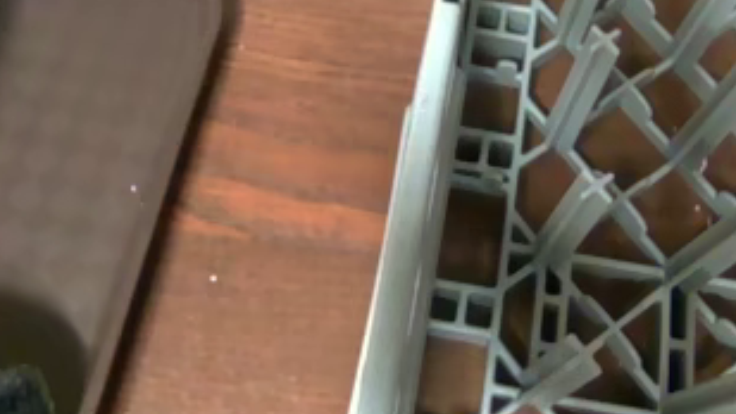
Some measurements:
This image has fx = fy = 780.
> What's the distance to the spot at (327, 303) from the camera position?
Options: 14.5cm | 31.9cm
31.9cm
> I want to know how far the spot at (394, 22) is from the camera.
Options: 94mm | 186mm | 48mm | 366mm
366mm
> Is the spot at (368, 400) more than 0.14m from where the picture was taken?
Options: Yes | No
Yes
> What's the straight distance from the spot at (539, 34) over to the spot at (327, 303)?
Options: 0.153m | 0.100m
0.153m
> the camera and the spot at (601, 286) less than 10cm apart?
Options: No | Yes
No
